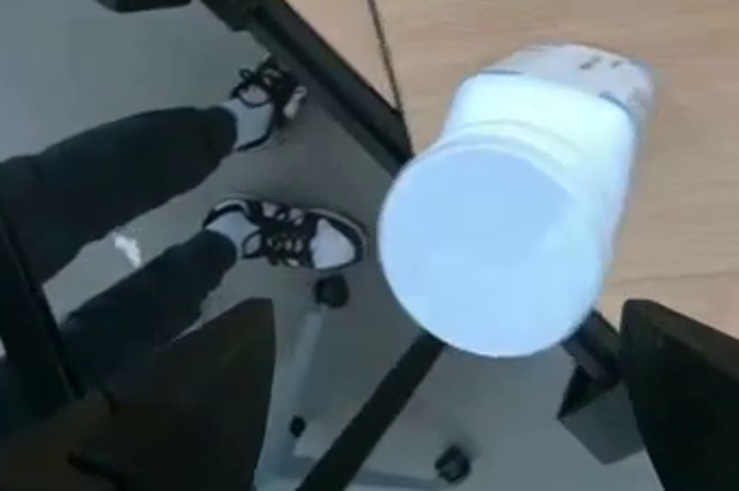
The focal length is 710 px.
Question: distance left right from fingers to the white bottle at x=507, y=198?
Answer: Right by 8 mm

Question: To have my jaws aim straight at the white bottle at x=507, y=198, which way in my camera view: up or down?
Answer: Up

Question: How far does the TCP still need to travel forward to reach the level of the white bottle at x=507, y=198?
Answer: Roughly 9 mm

